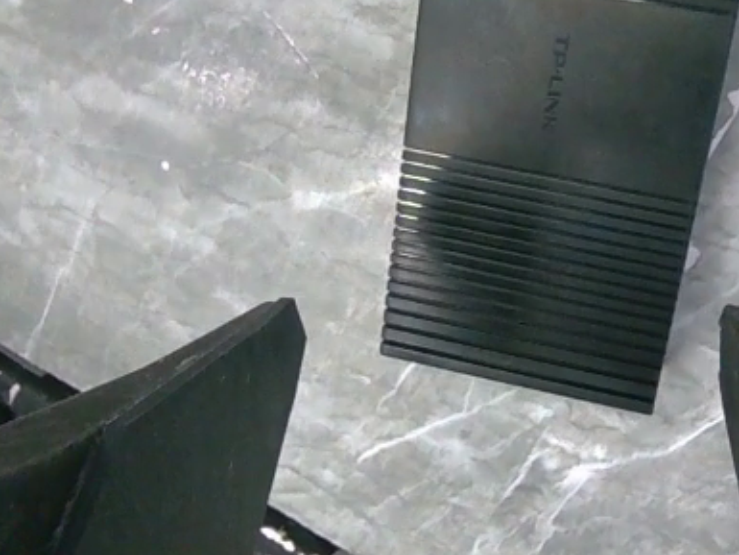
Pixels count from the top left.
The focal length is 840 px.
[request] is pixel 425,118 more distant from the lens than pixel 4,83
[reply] Nope
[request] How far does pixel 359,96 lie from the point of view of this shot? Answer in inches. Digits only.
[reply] 8.4
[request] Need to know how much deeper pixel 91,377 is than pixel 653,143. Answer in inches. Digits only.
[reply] 4.4
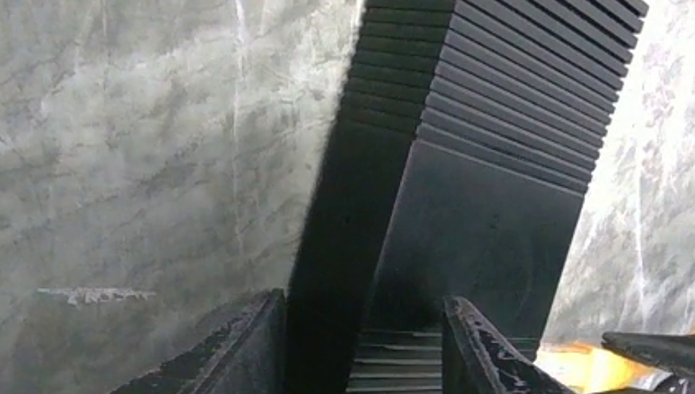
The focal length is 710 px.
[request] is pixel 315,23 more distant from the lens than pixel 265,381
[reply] Yep
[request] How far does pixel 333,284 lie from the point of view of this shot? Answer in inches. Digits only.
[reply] 5.7
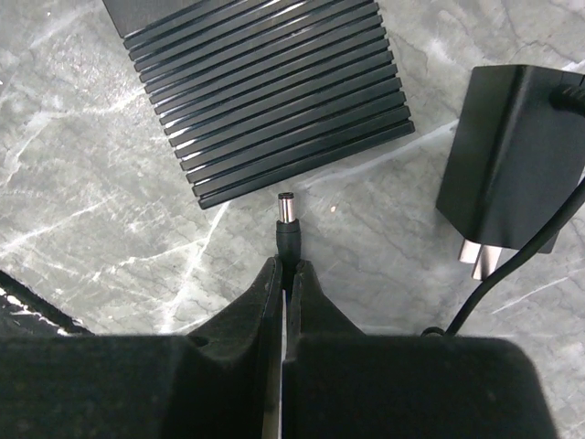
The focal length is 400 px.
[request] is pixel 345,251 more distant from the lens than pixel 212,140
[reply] Yep
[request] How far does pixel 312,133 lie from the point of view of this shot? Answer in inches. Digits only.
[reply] 4.3
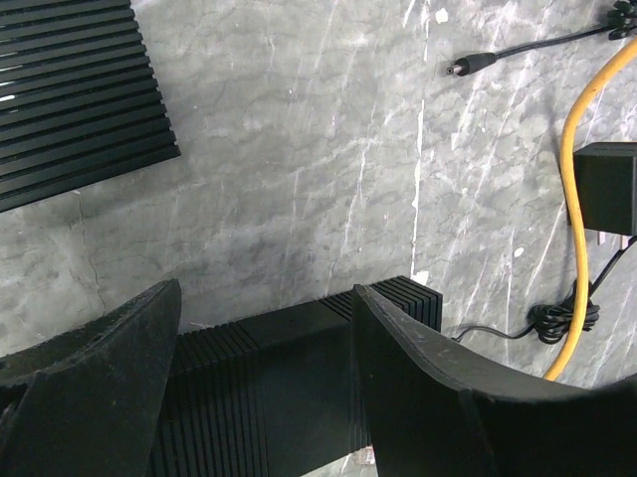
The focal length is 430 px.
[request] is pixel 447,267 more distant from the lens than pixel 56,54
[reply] Yep
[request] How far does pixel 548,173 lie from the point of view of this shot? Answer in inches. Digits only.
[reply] 10.4
